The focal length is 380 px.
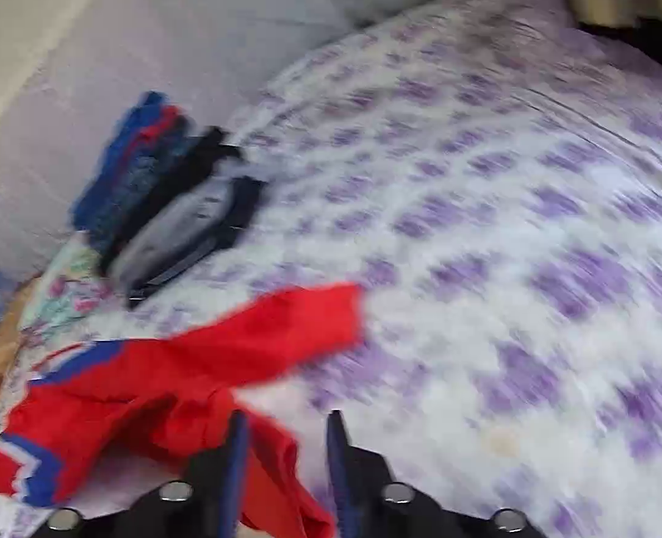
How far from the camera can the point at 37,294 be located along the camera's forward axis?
765 millimetres

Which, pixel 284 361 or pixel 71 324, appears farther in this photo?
pixel 71 324

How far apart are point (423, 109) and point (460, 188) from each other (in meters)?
0.268

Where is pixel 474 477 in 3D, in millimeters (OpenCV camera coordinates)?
(66, 87, 137)

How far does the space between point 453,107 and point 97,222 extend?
1.893ft

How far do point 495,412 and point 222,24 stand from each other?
2.732ft

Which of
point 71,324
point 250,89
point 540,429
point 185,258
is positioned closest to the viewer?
point 540,429

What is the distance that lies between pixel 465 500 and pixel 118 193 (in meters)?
0.562

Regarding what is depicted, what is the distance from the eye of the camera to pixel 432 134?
477 millimetres

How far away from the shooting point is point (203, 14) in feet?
2.121

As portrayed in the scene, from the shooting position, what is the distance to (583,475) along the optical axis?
0.362 ft

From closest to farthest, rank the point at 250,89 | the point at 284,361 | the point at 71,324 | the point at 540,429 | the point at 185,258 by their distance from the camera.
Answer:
the point at 540,429, the point at 284,361, the point at 185,258, the point at 71,324, the point at 250,89

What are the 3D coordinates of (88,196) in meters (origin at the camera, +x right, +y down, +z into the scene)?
(-0.368, -0.127, 0.487)

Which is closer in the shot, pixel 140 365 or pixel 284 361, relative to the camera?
pixel 284 361

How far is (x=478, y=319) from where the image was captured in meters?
0.209

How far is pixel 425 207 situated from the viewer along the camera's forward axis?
0.341 m

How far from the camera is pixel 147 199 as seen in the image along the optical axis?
0.491 m

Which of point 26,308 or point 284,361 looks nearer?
point 284,361

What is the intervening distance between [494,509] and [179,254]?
0.513 m

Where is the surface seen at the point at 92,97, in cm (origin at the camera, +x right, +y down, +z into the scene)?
(-59.6, -48.2, 76.5)

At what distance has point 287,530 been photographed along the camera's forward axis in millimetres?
133

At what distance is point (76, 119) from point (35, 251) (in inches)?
22.57

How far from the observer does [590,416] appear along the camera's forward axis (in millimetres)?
128
